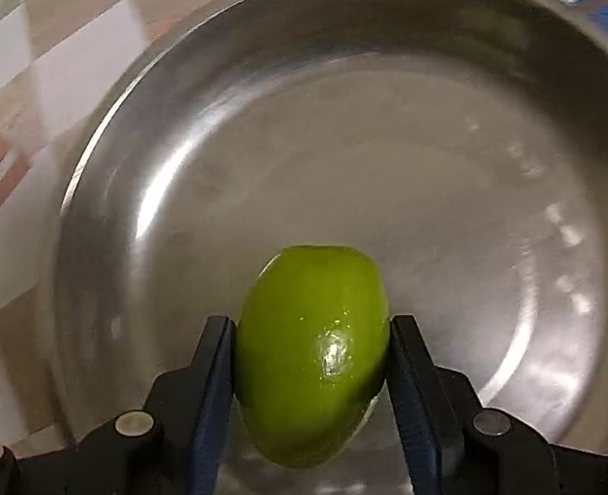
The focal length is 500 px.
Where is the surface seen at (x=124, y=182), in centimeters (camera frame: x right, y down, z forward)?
(-7.2, -2.5, 19.0)

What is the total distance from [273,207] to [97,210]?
7.0 cm

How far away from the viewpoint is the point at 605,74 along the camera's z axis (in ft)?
0.468

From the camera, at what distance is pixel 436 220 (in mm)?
175

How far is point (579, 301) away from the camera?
0.156 metres

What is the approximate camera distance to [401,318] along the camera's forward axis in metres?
0.115

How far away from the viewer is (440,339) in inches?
6.56

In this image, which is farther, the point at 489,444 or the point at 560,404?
the point at 560,404

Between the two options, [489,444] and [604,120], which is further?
[604,120]

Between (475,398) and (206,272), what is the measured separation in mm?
125

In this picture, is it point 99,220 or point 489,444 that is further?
point 99,220

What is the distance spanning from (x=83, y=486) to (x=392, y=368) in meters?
0.070

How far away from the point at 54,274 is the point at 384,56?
0.505ft

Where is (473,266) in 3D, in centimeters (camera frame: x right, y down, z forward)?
(6.0, 0.7, 16.9)

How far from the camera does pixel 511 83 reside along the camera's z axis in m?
0.172

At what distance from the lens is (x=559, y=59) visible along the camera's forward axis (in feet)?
0.506

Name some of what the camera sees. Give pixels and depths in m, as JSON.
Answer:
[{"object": "steel bowl", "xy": [592, 98], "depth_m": 0.151}, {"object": "green fruit", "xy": [310, 355], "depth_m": 0.105}]

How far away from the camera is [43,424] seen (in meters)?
0.193
